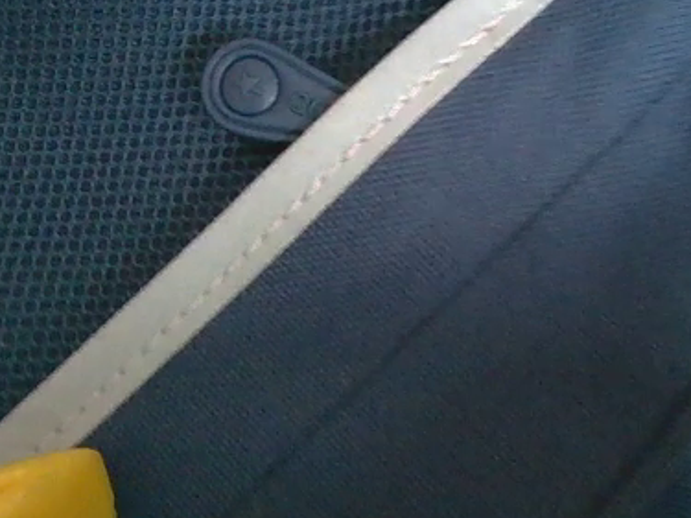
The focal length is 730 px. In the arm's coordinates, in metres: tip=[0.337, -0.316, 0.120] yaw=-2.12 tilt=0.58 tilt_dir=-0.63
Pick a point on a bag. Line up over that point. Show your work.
Bag: pixel (437, 375)
Spot straight below the gripper: (433, 480)
Gap right in the image: about 0.001 m
Gap up in the image: about 0.014 m
Image right, in the arm's axes = (cos(yaw), sin(yaw)) = (cos(-2.12), sin(-2.12)) = (-0.522, -0.853)
Image up, in the arm's axes = (-sin(yaw), cos(yaw)) = (0.853, -0.522)
Move = gap right * image right + gap up * image up = 0.001 * (-0.522, -0.853) + 0.014 * (0.853, -0.522) = (0.011, -0.008) m
New position = tip + move = (0.337, -0.316) + (0.011, -0.008) = (0.348, -0.324) m
Distance to move = sqrt(0.011^2 + (-0.008)^2) = 0.014 m
Lined up already (within 0.02 m)? 0.014 < 0.02, so yes
